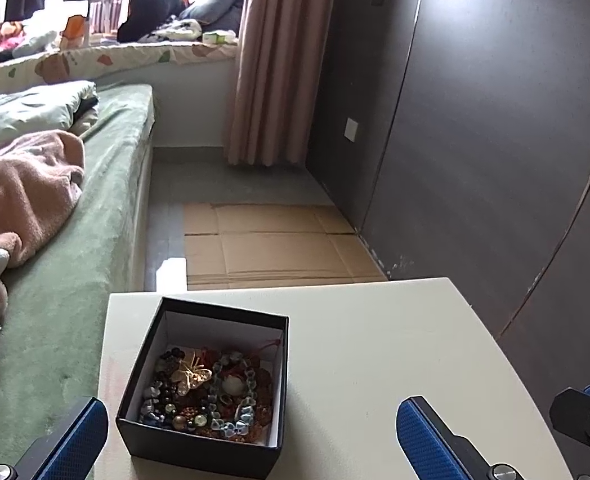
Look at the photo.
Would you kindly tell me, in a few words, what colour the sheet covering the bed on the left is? Pale greyish green
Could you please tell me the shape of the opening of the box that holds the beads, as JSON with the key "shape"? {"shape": "square"}
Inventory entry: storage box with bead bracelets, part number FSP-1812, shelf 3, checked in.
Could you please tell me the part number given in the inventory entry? The part number is FSP-1812.
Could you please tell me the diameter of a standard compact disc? A standard compact disc is 12 centimetres in diameter.
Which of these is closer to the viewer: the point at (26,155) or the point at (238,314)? The point at (238,314).
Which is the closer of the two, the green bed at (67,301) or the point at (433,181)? The green bed at (67,301).
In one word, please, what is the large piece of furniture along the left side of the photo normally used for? Sleeping
